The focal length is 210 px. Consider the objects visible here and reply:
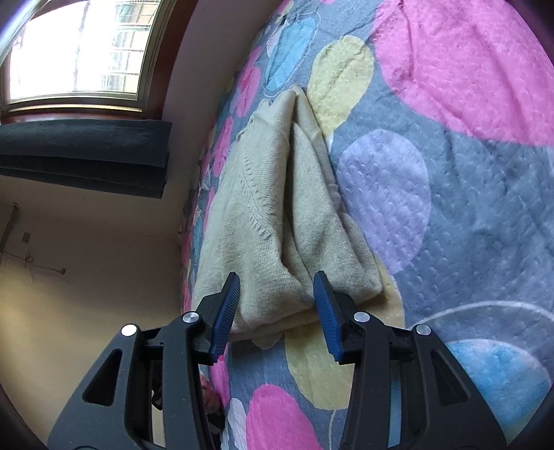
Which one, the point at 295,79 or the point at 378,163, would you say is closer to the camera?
the point at 378,163

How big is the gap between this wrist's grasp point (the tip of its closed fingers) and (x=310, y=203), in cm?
5.4

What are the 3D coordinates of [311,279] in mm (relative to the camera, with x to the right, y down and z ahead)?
(20, 32, 121)

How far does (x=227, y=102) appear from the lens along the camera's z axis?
0.576 meters

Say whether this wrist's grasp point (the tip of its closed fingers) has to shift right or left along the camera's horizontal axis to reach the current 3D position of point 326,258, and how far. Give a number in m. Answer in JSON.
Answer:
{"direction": "right", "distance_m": 0.026}

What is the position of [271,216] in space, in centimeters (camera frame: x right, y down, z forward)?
(-0.3, -0.5, 14.2)

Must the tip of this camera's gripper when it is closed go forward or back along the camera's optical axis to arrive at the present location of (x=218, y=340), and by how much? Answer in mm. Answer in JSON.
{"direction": "back", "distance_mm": 55}

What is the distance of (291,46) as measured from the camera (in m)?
0.254

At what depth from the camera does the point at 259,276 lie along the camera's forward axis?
133 millimetres

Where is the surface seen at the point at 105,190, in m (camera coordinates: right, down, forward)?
(-0.765, -0.152, 0.725)

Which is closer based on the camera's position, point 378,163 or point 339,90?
point 378,163

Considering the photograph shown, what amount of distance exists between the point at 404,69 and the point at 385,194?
8.3cm

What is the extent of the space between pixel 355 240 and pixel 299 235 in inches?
1.39

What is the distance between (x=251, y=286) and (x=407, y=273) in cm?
9.7

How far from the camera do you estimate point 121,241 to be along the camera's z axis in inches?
48.61

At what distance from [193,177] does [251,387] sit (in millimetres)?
906

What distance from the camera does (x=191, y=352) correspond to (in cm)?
6.1

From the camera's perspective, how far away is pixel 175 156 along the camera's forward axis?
33.34 inches

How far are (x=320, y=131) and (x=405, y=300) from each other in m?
0.139

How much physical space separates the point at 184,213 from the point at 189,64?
74.5 centimetres

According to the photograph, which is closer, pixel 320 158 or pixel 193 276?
pixel 320 158

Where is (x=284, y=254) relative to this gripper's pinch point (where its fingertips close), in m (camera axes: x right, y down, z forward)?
(0.004, -0.018, 0.004)

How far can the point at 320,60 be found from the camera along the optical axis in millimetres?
176

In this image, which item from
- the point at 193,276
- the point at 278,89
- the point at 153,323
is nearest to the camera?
the point at 278,89

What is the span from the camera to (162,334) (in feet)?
0.230

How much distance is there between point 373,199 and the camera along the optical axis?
0.359ft

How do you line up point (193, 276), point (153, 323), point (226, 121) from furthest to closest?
1. point (153, 323)
2. point (193, 276)
3. point (226, 121)
